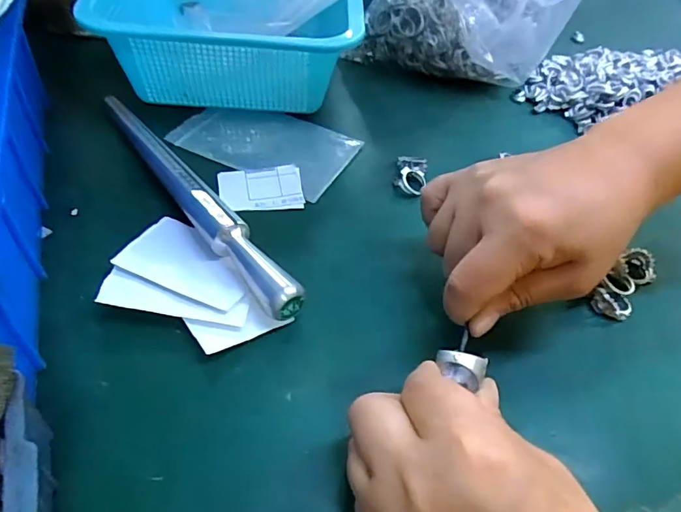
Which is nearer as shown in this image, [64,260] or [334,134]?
[64,260]

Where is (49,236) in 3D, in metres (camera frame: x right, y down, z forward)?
(-0.172, -0.012, 0.295)

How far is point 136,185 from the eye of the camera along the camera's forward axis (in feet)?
1.074

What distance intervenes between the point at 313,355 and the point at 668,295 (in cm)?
21.8

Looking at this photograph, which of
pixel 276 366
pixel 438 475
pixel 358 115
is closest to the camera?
pixel 438 475

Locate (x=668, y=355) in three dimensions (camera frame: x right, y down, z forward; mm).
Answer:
(185, 56, 281)

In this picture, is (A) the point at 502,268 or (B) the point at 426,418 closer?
(B) the point at 426,418

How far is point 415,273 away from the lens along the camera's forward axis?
11.73 inches

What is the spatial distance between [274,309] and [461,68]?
11.25 inches

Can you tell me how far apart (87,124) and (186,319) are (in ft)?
0.647

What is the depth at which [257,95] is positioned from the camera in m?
0.378

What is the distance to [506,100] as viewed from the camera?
446 mm

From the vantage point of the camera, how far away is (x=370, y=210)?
33.6 cm

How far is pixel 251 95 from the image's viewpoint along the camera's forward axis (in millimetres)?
378

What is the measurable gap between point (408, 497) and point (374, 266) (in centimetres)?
15.3

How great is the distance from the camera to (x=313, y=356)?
0.256 metres

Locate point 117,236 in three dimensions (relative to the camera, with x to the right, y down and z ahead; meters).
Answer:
(-0.134, -0.012, 0.300)

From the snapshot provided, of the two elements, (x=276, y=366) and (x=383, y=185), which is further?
(x=383, y=185)

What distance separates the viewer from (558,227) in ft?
0.728

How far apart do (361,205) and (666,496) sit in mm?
224

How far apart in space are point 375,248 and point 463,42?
21.9 centimetres

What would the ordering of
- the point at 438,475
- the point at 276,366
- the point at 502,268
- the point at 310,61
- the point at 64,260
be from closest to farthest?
1. the point at 438,475
2. the point at 502,268
3. the point at 276,366
4. the point at 64,260
5. the point at 310,61

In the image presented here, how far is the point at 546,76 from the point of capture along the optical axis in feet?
1.479
